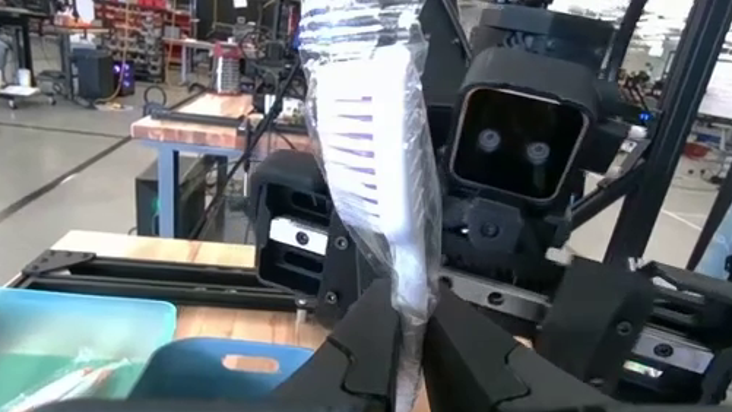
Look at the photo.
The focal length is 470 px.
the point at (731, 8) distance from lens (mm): 516
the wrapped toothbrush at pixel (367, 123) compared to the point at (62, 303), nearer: wrapped toothbrush at pixel (367, 123)
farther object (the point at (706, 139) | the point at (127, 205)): point at (706, 139)
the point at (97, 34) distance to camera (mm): 5004
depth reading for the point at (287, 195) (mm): 199
